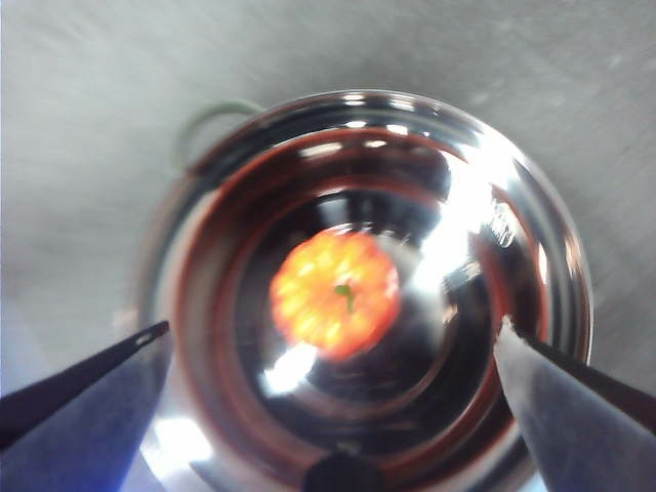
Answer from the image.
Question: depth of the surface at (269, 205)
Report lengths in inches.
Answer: About 11.8in.

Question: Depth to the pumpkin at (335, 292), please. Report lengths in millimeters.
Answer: About 267mm.

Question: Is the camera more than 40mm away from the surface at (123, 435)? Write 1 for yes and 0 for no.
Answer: 1

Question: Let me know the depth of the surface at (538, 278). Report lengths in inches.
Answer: About 10.1in.

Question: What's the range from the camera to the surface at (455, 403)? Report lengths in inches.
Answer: About 11.4in.

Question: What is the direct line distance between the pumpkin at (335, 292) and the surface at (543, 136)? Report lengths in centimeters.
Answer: About 24.9cm.

